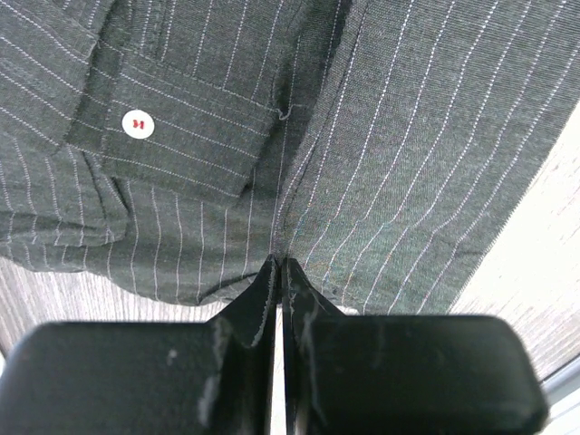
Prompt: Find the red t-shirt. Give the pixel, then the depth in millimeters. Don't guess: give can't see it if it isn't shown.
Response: can't see it

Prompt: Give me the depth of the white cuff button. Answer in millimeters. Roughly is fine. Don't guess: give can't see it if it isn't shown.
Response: 146 millimeters

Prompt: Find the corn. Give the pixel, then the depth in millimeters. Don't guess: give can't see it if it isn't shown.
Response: can't see it

